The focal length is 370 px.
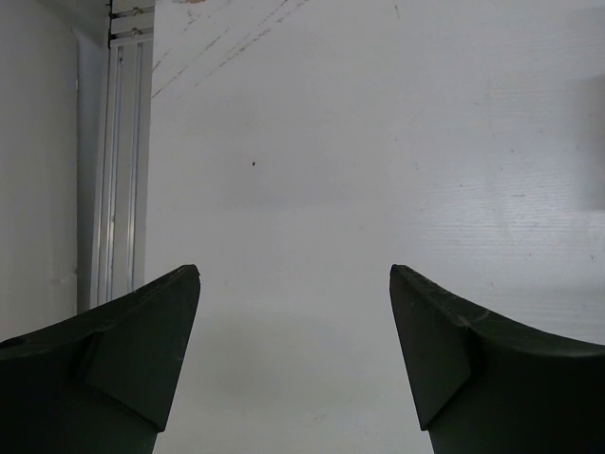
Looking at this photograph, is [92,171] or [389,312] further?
[92,171]

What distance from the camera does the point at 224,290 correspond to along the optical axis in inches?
15.69

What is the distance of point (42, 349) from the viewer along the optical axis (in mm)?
68

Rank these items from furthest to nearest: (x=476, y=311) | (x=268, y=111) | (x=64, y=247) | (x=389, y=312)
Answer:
(x=64, y=247)
(x=268, y=111)
(x=389, y=312)
(x=476, y=311)

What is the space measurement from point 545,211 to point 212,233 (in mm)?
332

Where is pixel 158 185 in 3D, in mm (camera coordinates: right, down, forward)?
(-168, -48, 432)

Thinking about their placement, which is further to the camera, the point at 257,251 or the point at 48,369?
the point at 257,251

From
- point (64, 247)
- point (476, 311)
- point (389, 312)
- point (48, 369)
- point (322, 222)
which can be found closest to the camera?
point (48, 369)

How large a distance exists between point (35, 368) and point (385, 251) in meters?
0.330

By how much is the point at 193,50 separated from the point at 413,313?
1.433 ft

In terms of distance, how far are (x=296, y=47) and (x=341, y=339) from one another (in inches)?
12.53

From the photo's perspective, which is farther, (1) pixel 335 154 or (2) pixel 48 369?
(1) pixel 335 154

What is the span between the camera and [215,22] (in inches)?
17.38

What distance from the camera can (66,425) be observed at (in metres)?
0.070

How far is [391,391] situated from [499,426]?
30.8 centimetres

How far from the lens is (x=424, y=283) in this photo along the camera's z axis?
0.117 metres

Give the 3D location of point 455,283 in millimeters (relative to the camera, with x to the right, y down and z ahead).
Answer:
(144, 53, 348)

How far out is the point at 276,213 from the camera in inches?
15.59

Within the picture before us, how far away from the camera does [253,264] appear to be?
395 millimetres

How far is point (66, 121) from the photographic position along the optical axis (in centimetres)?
51.7

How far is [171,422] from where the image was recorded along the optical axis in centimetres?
39.4

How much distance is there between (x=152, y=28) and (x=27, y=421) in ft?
1.735

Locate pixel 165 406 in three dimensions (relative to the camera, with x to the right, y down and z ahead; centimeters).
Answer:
(-4.3, 5.7, 11.6)
